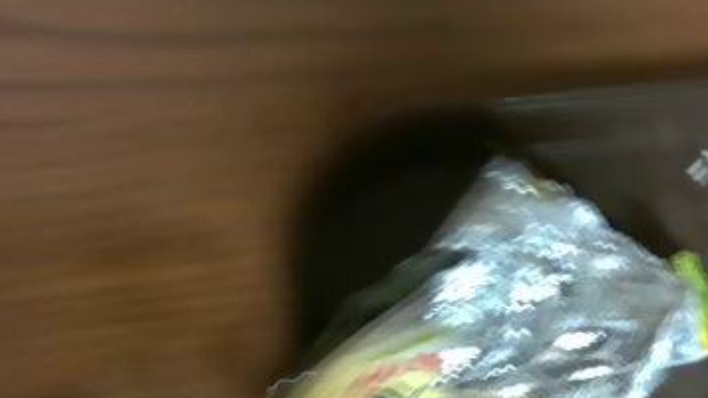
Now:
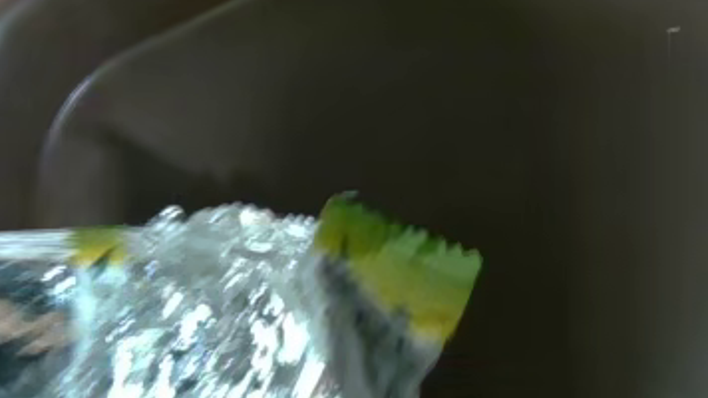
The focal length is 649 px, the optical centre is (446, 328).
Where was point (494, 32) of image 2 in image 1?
[660, 217]
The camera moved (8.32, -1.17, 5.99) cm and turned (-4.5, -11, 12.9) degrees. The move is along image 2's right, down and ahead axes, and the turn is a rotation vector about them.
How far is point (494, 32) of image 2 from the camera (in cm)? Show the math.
Same point in image 1: (660, 217)
Lens distortion: small
Without the rotation = (660, 217) rotated by (4.5, 11, -12.9) degrees = (774, 87)
Disparity in x = 774 - 494 = 280 px
Pixels from centre = 774 - 446 = 328 px
Depth = (focal length · move right - pixels from centre · move ahead) / disparity = (649 · 8.32 - 328 · 5.99) / 280 = (5399.68 - 1964.72) / 280 = 3434.96 / 280 = 12.3 cm
